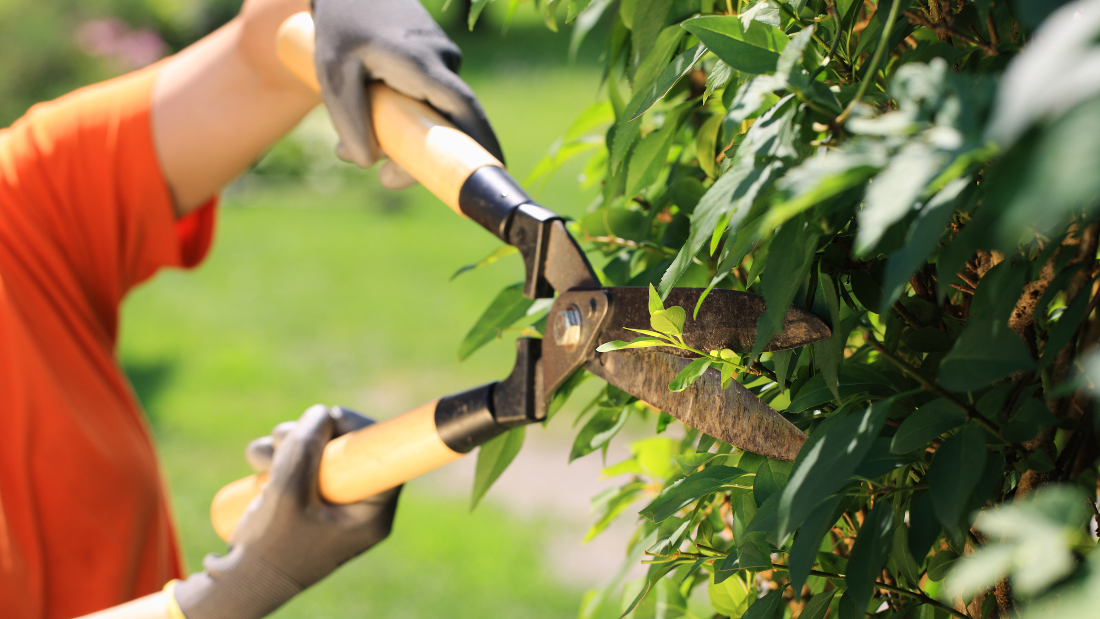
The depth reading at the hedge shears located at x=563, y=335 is 93 centimetres.
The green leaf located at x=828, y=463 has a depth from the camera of 63 centimetres.
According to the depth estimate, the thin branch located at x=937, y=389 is 68 centimetres from the camera.
